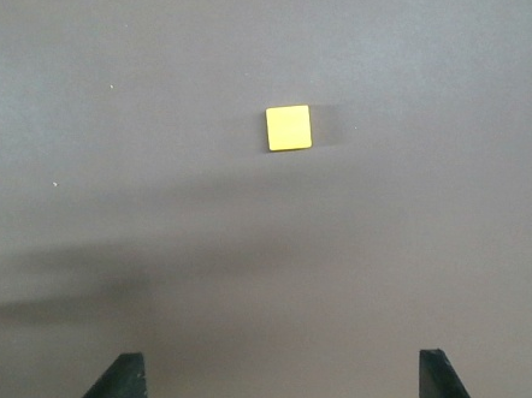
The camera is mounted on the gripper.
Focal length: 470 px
Q: How far must you still advance to be level with the yellow cube? [centimeters] Number only.
A: 40.4
Q: Should the arm shift up or down, in the image from its camera, to be aimed at the yellow cube?
A: up
